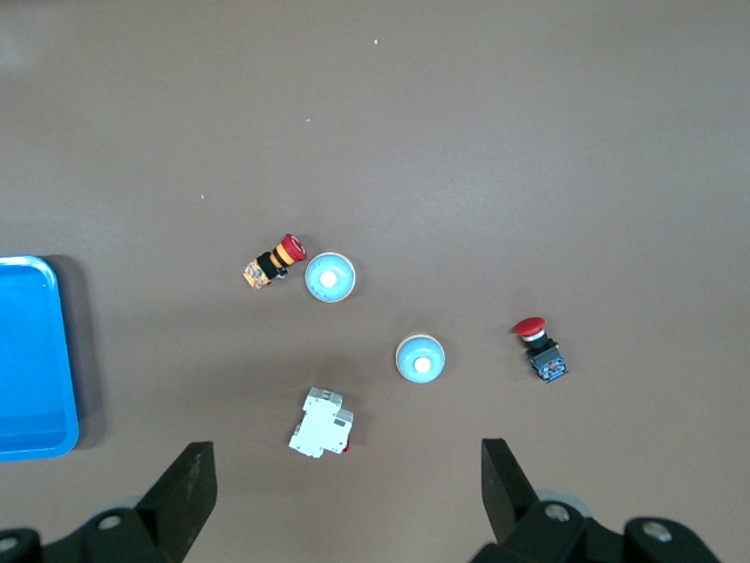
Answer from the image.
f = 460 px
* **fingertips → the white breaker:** 0.431 m
